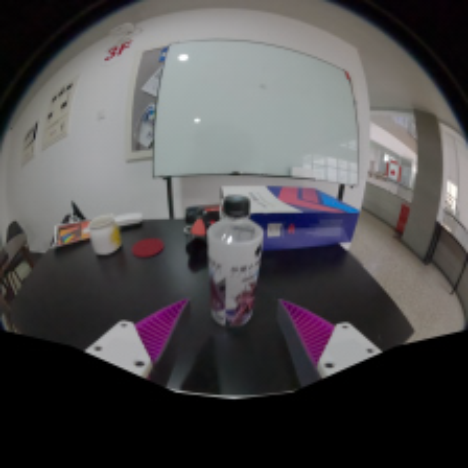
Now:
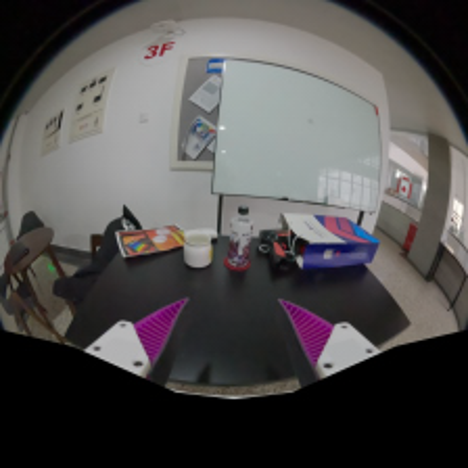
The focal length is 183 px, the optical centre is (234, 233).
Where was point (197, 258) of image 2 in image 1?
[102, 244]
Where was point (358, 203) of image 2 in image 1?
[333, 175]
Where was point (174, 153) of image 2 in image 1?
[129, 145]
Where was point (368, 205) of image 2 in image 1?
[347, 178]
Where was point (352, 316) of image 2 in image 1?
hidden
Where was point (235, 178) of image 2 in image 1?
[176, 157]
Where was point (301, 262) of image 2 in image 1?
hidden
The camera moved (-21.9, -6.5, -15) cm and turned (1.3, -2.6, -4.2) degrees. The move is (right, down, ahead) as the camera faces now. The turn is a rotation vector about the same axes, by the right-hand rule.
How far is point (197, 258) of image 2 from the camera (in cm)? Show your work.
In image 1: (102, 244)
Lens distortion: too large to triangulate
Depth: about 53.5 cm
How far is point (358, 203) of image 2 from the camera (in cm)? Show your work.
In image 1: (333, 175)
Lens distortion: too large to triangulate
Depth: about 105.8 cm
